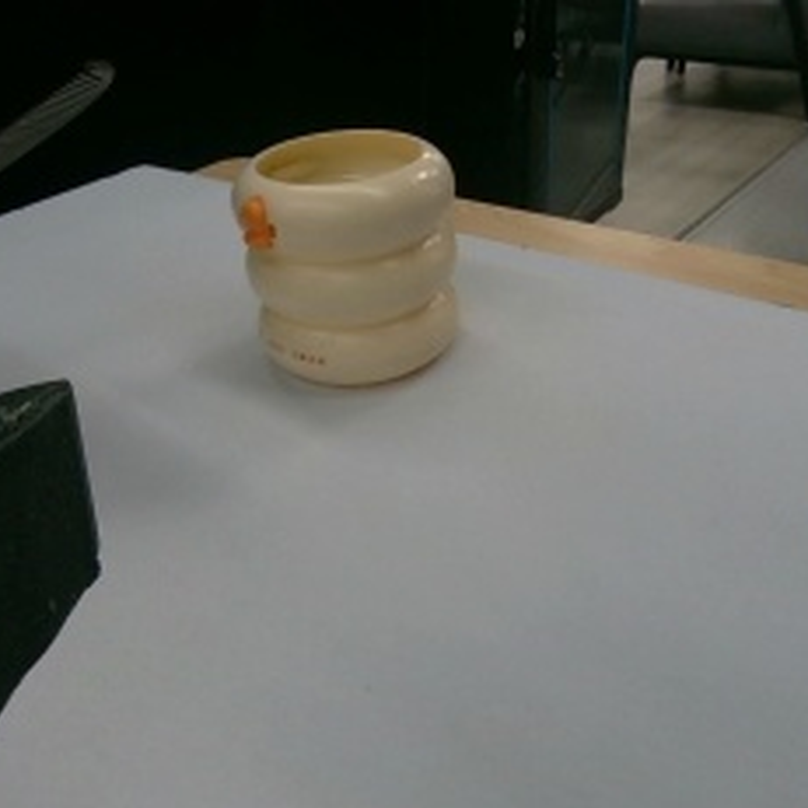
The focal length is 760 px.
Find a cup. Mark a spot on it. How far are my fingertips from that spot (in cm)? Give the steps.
Where the fingertips would meet: pixel (471, 463), depth ~ 11.2 cm
Cup: pixel (351, 260), depth ~ 33.2 cm
Forward = object depth - fingertip depth = 33.2 - 11.2 = 22.0 cm
Right of the fingertips ~ -3.5 cm
Down from the fingertips ~ -7.5 cm
Distance = sqrt(forward**2 + right**2 + down**2) = sqrt(22.0**2 + (-3.5)**2 + (-7.5)**2) = 23.5 cm
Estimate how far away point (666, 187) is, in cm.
250.3
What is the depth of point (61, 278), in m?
0.501
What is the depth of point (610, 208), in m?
2.199
